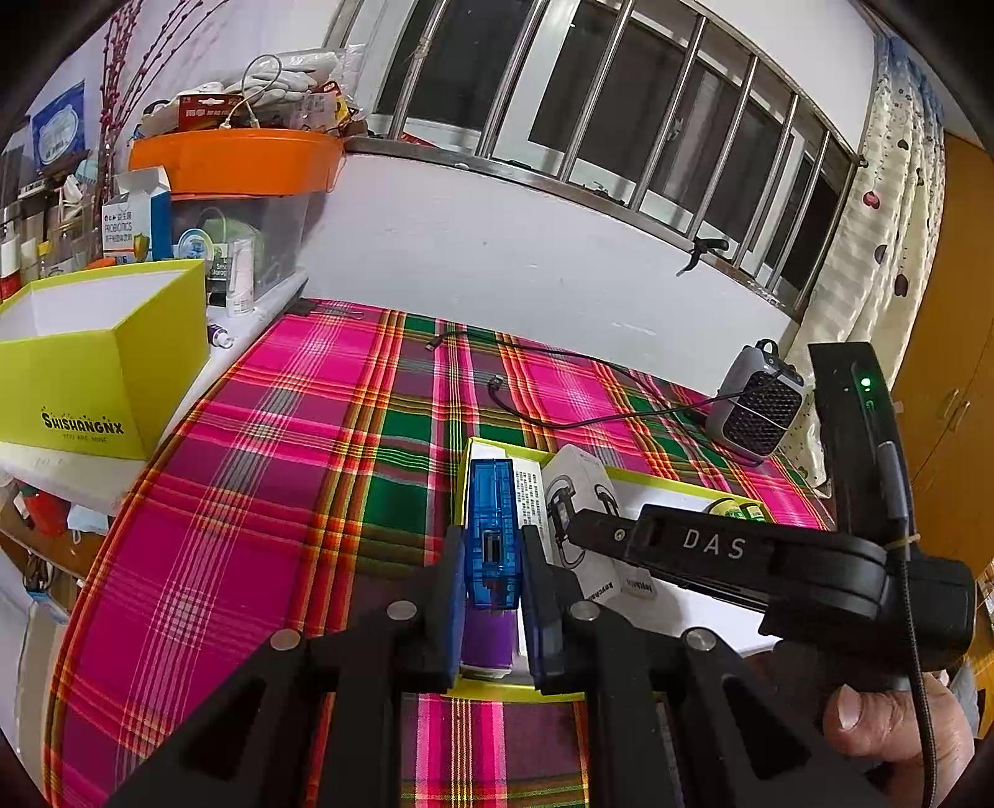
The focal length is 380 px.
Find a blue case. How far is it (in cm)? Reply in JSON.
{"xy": [491, 514], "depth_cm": 12.3}
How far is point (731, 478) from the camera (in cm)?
37.5
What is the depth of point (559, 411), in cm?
36.8
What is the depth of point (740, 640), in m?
0.192
